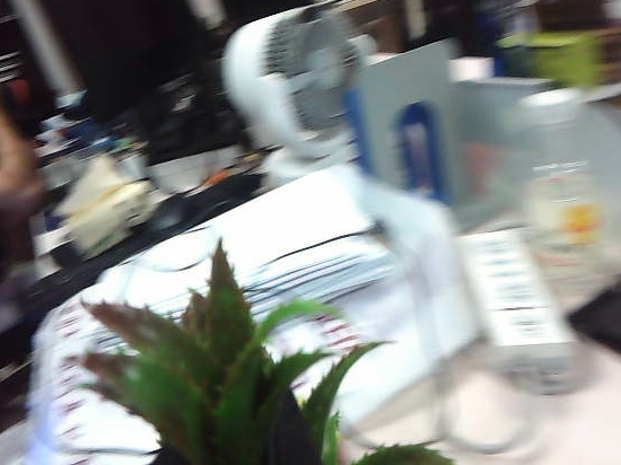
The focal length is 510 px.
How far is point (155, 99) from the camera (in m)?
1.20
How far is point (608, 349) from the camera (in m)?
0.45
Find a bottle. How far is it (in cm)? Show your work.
Pixel: (561, 200)
Edge pixels: (543, 93), (573, 282)
Apparent size = sqrt((573 - 543)^2 + (282 - 93)^2) = 191 px
True size: about 19.1 cm
Distance from the camera = focal length * true size / apparent size = 510 * 19.1 / 191 = 51.0 cm
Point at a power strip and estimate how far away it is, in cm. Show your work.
Pixel: (531, 338)
Edge pixels: (483, 323), (554, 302)
Apparent size = sqrt((554 - 483)^2 + (323 - 302)^2) = 74 px
True size: about 6.5 cm
Distance from the camera = focal length * true size / apparent size = 510 * 6.5 / 74 = 44.8 cm
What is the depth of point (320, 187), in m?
0.70
